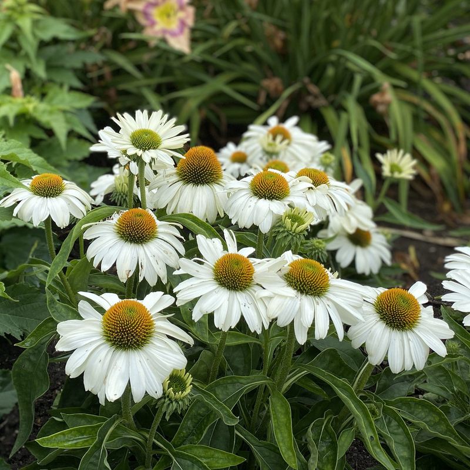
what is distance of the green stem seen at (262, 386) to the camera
Approximately 633 millimeters.

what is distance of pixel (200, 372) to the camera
Approximately 635 millimeters.

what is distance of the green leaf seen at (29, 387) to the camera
Approximately 632 millimeters.

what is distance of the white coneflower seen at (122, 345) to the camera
Approximately 555 millimeters.

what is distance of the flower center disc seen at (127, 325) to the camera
Approximately 553 millimeters.

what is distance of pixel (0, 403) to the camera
Approximately 735 millimeters.

